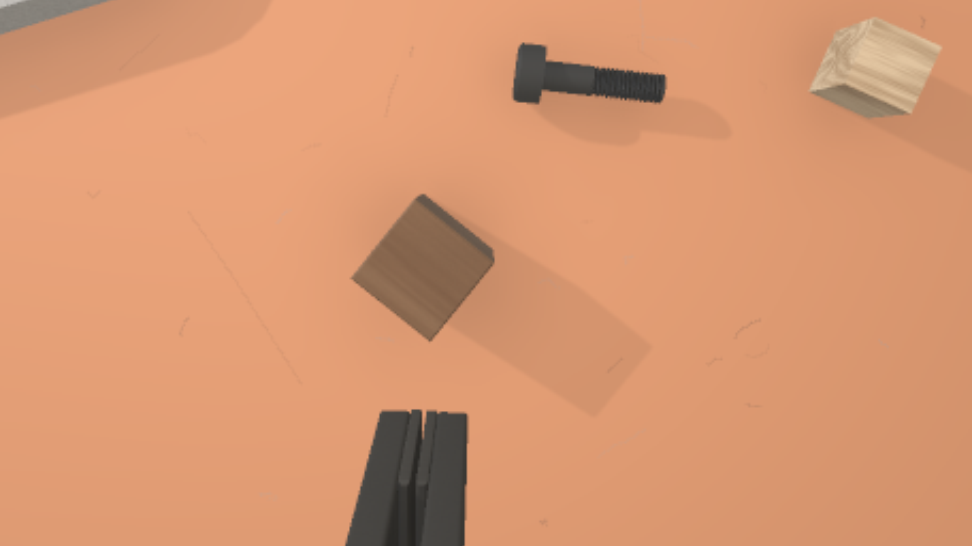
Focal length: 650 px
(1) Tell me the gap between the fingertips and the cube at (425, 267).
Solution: 6.9 cm
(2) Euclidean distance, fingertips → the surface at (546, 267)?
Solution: 10.2 cm
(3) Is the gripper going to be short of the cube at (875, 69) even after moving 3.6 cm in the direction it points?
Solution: yes
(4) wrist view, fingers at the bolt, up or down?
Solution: up
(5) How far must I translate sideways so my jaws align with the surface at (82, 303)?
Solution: left: 12.7 cm
